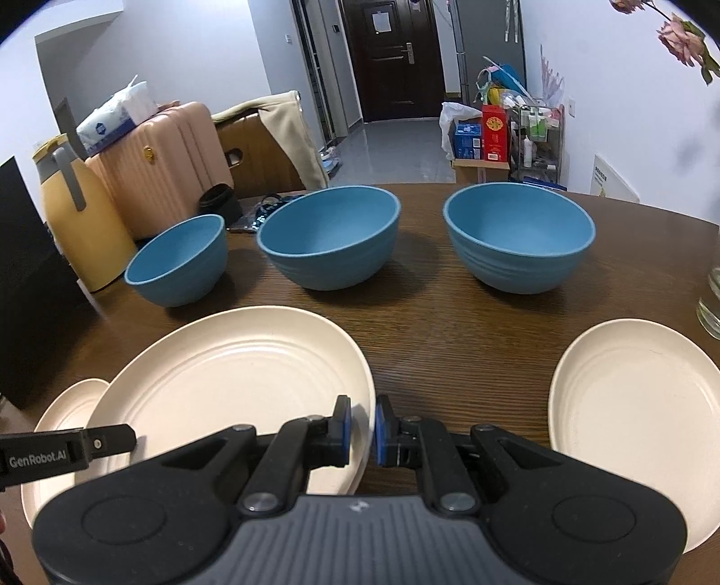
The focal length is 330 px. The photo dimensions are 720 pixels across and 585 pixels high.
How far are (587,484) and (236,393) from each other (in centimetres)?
18.3

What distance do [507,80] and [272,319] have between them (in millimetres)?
2490

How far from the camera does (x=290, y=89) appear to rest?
2453 mm

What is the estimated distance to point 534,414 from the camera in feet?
0.719

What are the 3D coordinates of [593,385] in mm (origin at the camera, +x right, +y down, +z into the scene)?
(181, 48, 215)

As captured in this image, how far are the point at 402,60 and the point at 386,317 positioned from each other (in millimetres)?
4731

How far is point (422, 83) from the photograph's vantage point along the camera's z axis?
3606 millimetres

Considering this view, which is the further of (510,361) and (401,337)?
(401,337)

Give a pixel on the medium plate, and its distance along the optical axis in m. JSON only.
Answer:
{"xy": [639, 405], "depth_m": 0.192}

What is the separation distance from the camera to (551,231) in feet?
1.029

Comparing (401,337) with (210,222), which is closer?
(401,337)

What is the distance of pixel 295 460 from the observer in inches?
2.86

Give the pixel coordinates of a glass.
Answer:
(713, 293)

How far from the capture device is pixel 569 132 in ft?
4.231

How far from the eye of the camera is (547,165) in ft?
5.181

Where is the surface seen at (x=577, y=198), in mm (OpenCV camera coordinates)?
(345, -201, 430)

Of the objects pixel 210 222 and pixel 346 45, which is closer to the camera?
pixel 210 222

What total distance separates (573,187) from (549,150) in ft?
1.132

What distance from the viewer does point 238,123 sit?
64.7 centimetres
